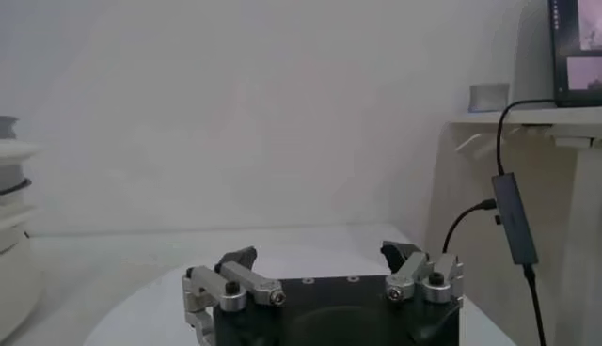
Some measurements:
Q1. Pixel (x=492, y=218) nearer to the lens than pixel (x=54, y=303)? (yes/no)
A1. no

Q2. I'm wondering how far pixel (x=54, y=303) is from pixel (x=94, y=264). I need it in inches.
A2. 4.3

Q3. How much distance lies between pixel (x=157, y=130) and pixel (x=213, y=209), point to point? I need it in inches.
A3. 7.2

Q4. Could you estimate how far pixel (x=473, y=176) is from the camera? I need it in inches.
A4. 24.1

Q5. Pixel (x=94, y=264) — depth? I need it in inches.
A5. 18.9

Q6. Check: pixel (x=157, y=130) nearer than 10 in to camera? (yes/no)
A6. no

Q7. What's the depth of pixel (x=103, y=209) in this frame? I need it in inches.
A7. 23.6

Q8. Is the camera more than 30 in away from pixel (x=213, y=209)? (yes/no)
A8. no

